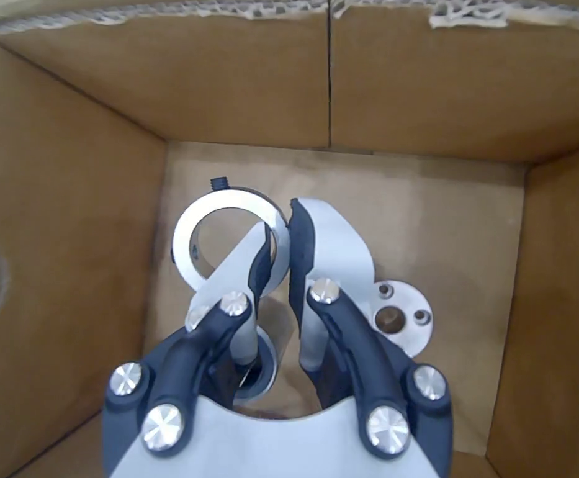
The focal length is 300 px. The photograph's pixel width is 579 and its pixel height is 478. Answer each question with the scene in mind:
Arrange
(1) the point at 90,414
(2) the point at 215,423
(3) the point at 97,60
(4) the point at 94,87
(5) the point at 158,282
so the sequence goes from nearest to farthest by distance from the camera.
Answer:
1. (2) the point at 215,423
2. (3) the point at 97,60
3. (4) the point at 94,87
4. (1) the point at 90,414
5. (5) the point at 158,282

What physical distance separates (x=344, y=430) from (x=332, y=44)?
11.5 centimetres

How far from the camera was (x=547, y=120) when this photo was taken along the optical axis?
5.06 inches

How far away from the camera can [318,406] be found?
0.24 metres

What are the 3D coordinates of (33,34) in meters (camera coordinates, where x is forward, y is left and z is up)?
(0.106, 0.105, 0.083)

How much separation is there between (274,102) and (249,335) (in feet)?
0.40

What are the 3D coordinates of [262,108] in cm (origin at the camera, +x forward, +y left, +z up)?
(16.8, 1.7, 7.5)

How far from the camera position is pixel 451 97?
12.5cm

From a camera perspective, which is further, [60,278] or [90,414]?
[90,414]

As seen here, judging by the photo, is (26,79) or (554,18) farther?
(26,79)

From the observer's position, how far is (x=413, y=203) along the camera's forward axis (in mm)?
224

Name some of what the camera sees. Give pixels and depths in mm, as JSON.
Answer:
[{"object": "small set screw", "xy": [220, 184], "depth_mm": 118}]

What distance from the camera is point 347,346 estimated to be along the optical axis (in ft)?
0.24

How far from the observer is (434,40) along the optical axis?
90mm

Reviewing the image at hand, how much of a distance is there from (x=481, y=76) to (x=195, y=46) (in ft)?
0.36

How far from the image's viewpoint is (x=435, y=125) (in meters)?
0.16

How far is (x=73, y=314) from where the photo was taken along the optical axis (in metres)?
0.18

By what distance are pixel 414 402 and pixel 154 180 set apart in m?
0.25
